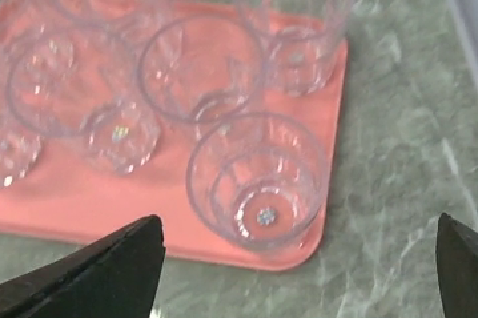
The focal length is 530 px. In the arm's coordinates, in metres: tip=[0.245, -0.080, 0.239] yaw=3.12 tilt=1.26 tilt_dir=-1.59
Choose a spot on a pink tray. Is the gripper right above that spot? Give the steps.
Pink tray: pixel (69, 201)
Where the gripper would land: (314, 317)
Offset right in the image ≈ -0.187 m
Offset up in the image ≈ 0.083 m
Image right, in the arm's axes = (cos(yaw), sin(yaw)) = (cos(3.12), sin(3.12)) = (-1.000, 0.022)
Image up, in the arm's axes = (-sin(yaw), cos(yaw)) = (-0.022, -1.000)
Move = offset right × image right + offset up × image up = -0.187 × (-1.000, 0.022) + 0.083 × (-0.022, -1.000) = (0.185, -0.087) m
Goal = tip + move = (0.245, -0.080) + (0.185, -0.087) = (0.430, -0.167) m
Distance to move = √(0.185² + (-0.087)²) = 0.204 m
Lined up (within 0.02 m)? 0.204 ≥ 0.02, so no
